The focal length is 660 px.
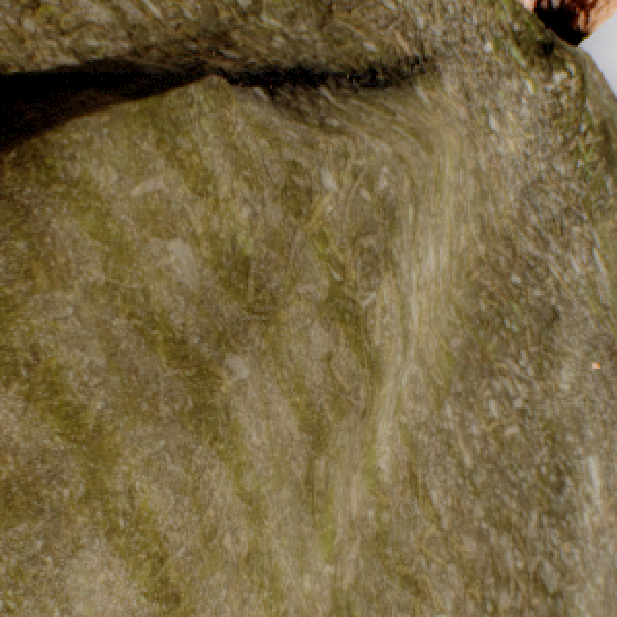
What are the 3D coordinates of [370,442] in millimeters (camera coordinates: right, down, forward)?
(1786, 4015, 19281)

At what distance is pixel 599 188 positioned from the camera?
53347mm

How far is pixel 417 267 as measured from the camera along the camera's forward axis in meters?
25.0

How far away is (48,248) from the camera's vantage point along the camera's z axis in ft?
41.4

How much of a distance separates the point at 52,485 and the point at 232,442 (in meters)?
4.46

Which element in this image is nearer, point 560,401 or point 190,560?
point 190,560

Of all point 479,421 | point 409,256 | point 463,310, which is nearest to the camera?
point 409,256

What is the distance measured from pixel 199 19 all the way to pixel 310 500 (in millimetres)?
21309

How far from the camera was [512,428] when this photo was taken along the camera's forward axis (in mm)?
28895

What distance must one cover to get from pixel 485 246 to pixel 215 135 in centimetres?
2194

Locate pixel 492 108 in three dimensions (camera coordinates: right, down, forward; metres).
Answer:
(10.86, -11.60, 44.12)

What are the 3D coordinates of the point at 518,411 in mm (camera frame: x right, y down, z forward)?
(9229, 4750, 29879)

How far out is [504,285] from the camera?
3551 centimetres

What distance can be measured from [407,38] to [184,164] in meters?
26.9

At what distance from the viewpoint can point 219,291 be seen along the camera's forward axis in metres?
16.0

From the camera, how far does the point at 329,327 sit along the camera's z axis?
18451 mm

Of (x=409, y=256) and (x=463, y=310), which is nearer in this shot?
(x=409, y=256)

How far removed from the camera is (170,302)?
573 inches

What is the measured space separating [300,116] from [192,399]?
12069 millimetres

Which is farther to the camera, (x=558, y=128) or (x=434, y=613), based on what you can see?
(x=558, y=128)

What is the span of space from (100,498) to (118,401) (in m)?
2.06

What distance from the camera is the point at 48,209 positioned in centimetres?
1312

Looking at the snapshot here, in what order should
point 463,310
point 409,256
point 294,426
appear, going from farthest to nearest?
point 463,310 → point 409,256 → point 294,426
